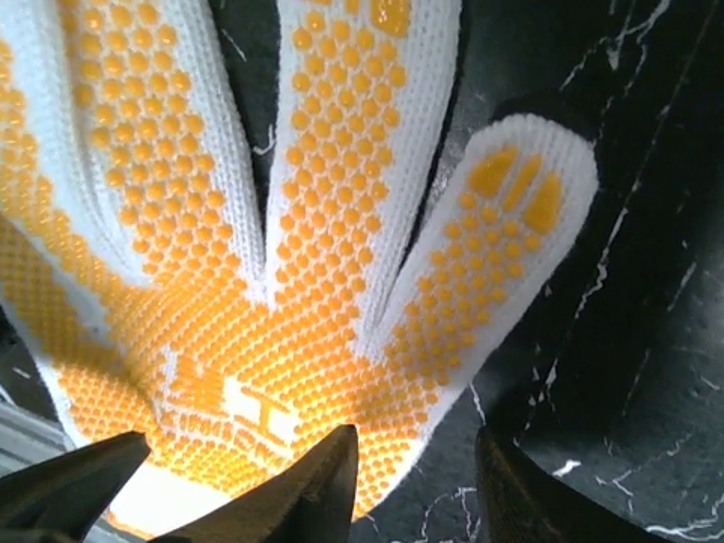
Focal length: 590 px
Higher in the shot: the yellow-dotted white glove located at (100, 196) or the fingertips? the yellow-dotted white glove located at (100, 196)
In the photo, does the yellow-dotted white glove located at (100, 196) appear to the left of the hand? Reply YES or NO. YES
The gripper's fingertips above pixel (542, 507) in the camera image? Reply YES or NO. YES
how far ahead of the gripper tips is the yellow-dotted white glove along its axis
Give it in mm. 22
